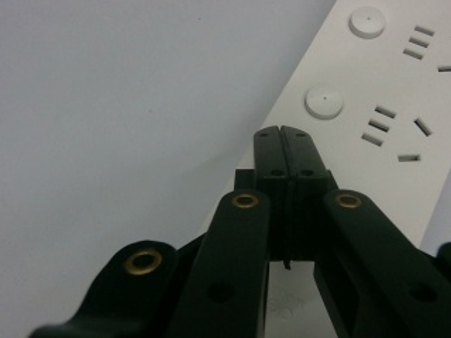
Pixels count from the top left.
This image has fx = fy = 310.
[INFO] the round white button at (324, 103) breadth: 1.5 centimeters
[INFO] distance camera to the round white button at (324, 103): 12.0 centimeters
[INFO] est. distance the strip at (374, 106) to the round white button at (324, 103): 1.9 centimeters
